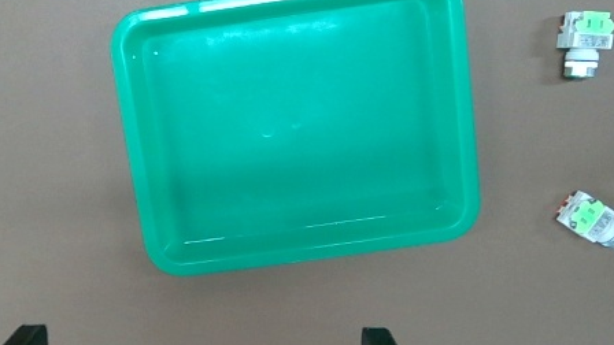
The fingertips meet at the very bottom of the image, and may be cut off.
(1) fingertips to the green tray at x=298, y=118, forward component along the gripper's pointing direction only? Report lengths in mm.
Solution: roughly 376 millimetres
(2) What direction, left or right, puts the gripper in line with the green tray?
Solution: right
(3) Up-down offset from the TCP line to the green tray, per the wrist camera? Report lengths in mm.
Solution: up by 50 millimetres
